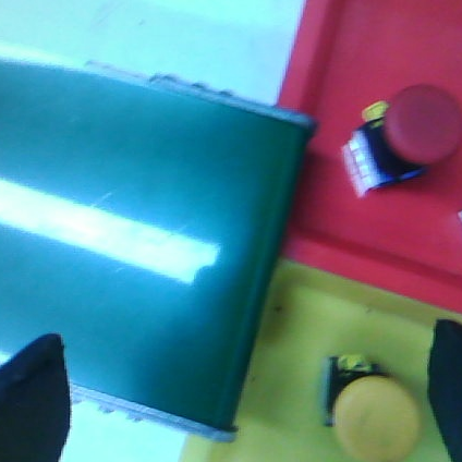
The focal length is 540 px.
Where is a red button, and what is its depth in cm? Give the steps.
Position in the image: (425, 120)
Edges: (425, 85), (425, 163)
Size in pixels = 163 − 85 = 78 px
Physical size ≈ 3.6 cm
Distance = focal length × physical size / size in pixels = 540 × 3.6 / 78 = 24.9 cm
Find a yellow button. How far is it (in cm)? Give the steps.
Position in the image: (376, 412)
Edges: (335, 420), (420, 420)
Size in pixels = 420 − 335 = 85 px
Physical size ≈ 3.7 cm
Distance = focal length × physical size / size in pixels = 540 × 3.7 / 85 = 23.5 cm
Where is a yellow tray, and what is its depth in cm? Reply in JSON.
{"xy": [320, 314], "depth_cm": 31.4}
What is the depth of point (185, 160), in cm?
25.2
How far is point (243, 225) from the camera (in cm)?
24.9
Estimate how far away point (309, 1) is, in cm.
30.8
